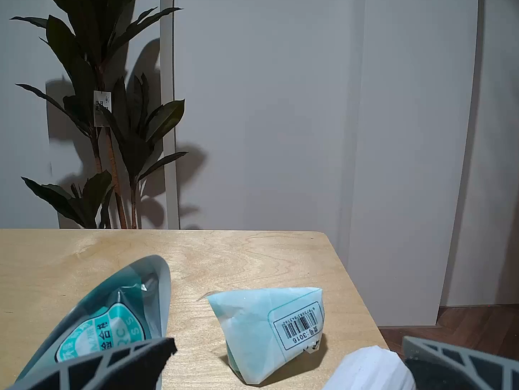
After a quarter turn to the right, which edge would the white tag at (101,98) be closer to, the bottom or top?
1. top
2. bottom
1.
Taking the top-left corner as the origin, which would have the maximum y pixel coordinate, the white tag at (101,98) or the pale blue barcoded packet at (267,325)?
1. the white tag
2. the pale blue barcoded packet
2.
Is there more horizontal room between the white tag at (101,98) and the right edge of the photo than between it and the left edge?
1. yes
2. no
1.
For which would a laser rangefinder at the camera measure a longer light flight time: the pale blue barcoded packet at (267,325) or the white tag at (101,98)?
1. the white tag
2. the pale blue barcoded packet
1.
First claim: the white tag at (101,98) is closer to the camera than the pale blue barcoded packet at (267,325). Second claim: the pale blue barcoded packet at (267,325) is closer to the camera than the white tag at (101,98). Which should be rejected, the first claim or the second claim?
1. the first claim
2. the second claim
1.
